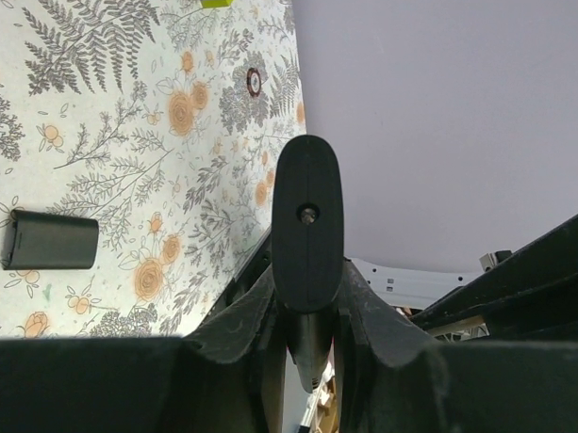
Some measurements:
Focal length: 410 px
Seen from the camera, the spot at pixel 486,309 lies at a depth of 0.17 m.
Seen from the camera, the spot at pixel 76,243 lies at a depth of 0.31 m.
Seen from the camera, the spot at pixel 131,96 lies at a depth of 0.37 m.
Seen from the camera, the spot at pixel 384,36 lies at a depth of 0.68 m.
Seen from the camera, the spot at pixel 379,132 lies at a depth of 0.78 m.
